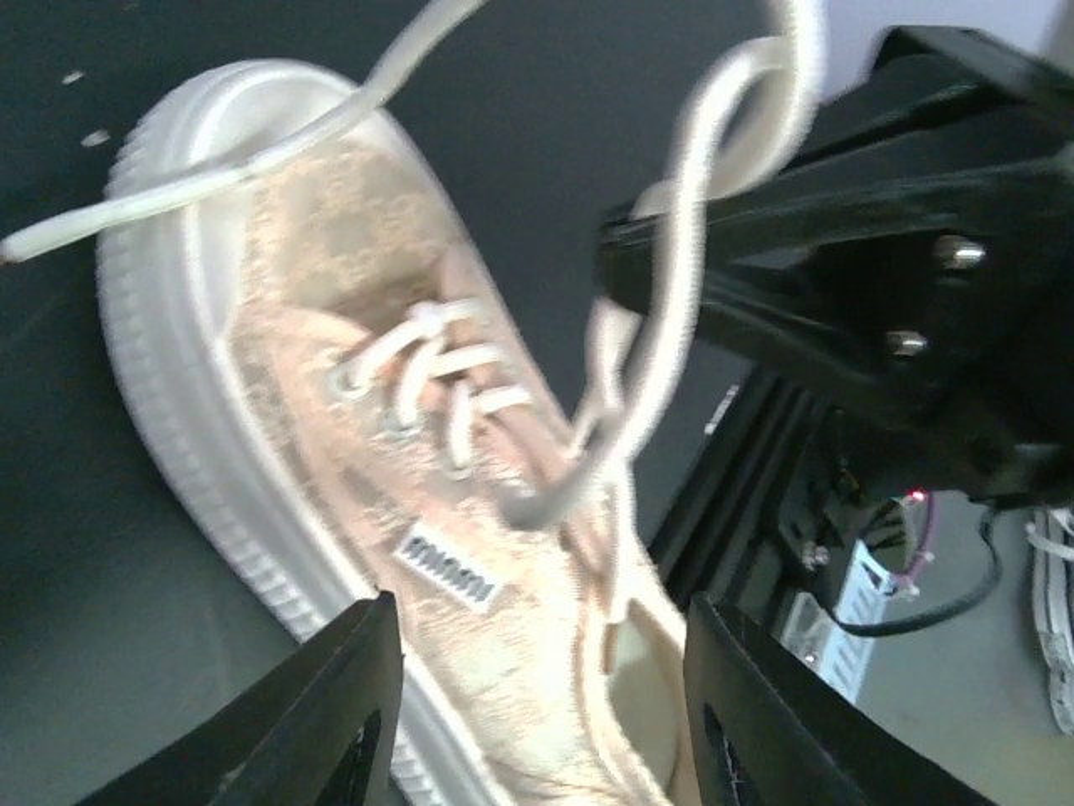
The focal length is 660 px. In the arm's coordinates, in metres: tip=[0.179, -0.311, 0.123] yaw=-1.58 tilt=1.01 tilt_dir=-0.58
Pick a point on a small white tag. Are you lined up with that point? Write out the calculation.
Small white tag: pixel (423, 549)
Going straight down, the gripper lands at: (270, 638)
Offset right in the image ≈ 0.013 m
Offset up in the image ≈ 0.019 m
Image right, in the arm's axes = (cos(yaw), sin(yaw)) = (cos(-1.58), sin(-1.58)) = (-0.009, -1.000)
Image up, in the arm's axes = (-sin(yaw), cos(yaw)) = (1.000, -0.009)
Move = offset right × image right + offset up × image up = 0.013 × (-0.009, -1.000) + 0.019 × (1.000, -0.009) = (0.019, -0.013) m
Target = tip + move = (0.179, -0.311) + (0.019, -0.013) = (0.198, -0.324) m
Length of the move = √(0.019² + (-0.013)²) = 0.023 m
Lined up (within 0.02 m)? 0.023 ≥ 0.02, so no
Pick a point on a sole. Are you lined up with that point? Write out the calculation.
Sole: pixel (177, 378)
Going straight down, the gripper lands at: (270, 638)
Offset right in the image ≈ -0.041 m
Offset up in the image ≈ 0.056 m
Image right, in the arm's axes = (cos(yaw), sin(yaw)) = (cos(-1.58), sin(-1.58)) = (-0.009, -1.000)
Image up, in the arm's axes = (-sin(yaw), cos(yaw)) = (1.000, -0.009)
Move = offset right × image right + offset up × image up = -0.041 × (-0.009, -1.000) + 0.056 × (1.000, -0.009) = (0.056, 0.040) m
Target = tip + move = (0.179, -0.311) + (0.056, 0.040) = (0.235, -0.271) m
Length of the move = √(0.056² + 0.040²) = 0.069 m
Lined up (within 0.02 m)? 0.069 ≥ 0.02, so no
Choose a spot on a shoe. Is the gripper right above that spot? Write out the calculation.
Shoe: pixel (341, 402)
Going straight down, the gripper lands at: (270, 638)
Offset right in the image ≈ -0.008 m, after correcting for the viewing angle (in raw pixels, the point is right of the landing spot)
Offset up in the image ≈ 0.051 m
Image right, in the arm's axes = (cos(yaw), sin(yaw)) = (cos(-1.58), sin(-1.58)) = (-0.009, -1.000)
Image up, in the arm's axes = (-sin(yaw), cos(yaw)) = (1.000, -0.009)
Move = offset right × image right + offset up × image up = -0.008 × (-0.009, -1.000) + 0.051 × (1.000, -0.009) = (0.051, 0.008) m
Target = tip + move = (0.179, -0.311) + (0.051, 0.008) = (0.230, -0.303) m
Length of the move = √(0.051² + 0.008²) = 0.052 m
Lined up (within 0.02 m)? 0.052 ≥ 0.02, so no
